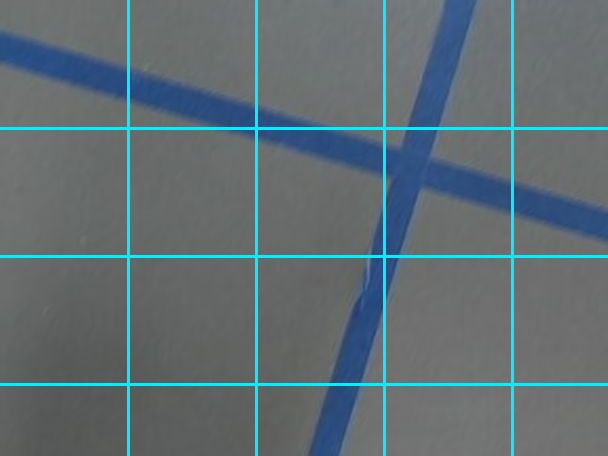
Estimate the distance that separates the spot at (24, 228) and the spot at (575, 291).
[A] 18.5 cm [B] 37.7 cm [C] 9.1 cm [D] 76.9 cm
[A] 18.5 cm
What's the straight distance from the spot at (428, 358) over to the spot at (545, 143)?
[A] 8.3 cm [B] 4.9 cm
[A] 8.3 cm
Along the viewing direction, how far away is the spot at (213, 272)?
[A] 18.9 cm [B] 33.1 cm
[B] 33.1 cm
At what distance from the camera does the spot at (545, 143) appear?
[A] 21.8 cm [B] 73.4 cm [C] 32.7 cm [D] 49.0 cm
[C] 32.7 cm
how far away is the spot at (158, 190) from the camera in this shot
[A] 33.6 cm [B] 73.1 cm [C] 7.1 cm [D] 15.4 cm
[A] 33.6 cm
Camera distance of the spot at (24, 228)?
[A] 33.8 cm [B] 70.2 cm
[A] 33.8 cm
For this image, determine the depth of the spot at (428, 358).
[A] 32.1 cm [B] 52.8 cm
[A] 32.1 cm
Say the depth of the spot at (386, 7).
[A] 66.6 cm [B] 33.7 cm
[B] 33.7 cm
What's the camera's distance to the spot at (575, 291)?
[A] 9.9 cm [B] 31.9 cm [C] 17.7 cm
[B] 31.9 cm
